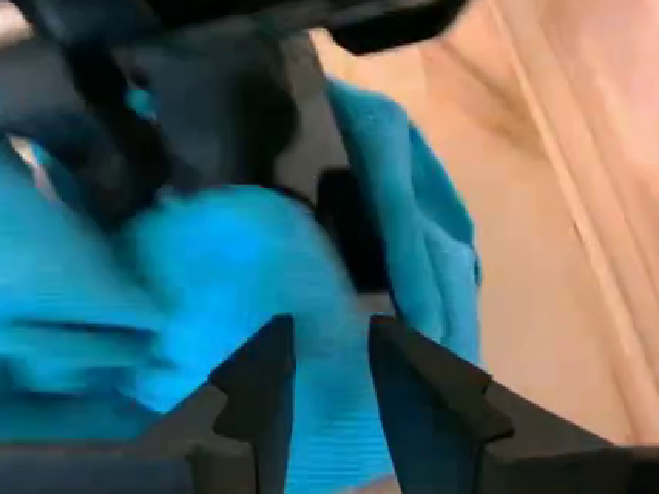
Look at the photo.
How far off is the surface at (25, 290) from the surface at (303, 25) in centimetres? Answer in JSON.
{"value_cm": 9.0}

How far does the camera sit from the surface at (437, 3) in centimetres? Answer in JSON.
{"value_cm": 12.4}

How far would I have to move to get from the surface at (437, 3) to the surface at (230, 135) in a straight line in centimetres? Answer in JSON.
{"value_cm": 6.0}

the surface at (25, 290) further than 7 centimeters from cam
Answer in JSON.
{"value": true}

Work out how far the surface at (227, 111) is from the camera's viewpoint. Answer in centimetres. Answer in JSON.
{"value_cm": 12.5}

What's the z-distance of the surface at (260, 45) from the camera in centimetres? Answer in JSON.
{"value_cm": 12.4}

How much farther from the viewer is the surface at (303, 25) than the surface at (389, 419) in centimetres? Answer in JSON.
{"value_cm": 3.0}

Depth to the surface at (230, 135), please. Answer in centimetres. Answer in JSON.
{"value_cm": 12.6}

